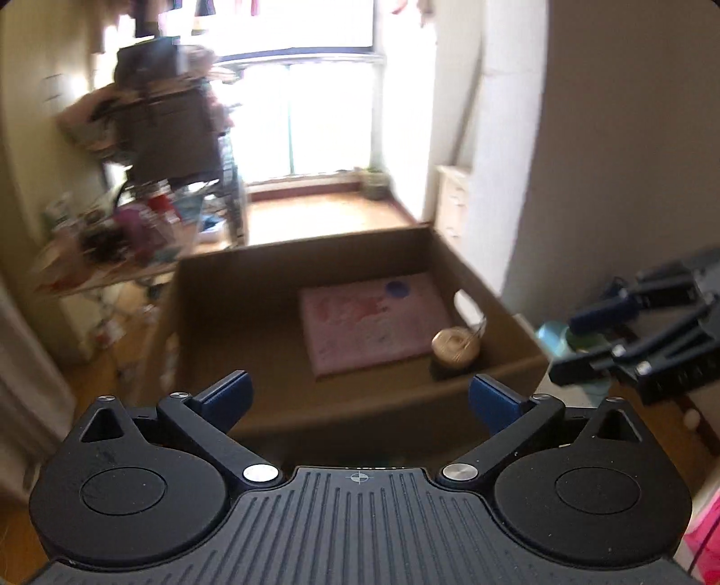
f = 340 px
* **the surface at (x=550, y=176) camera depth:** 674 millimetres
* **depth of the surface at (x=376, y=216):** 1893 millimetres
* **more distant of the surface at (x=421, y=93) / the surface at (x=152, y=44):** the surface at (x=421, y=93)
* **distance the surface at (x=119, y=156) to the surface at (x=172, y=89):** 417 millimetres
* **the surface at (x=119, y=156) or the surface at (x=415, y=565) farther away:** the surface at (x=119, y=156)
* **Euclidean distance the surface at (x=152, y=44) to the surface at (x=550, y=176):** 1183 millimetres
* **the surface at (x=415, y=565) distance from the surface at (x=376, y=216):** 1922 millimetres
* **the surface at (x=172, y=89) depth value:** 840 millimetres
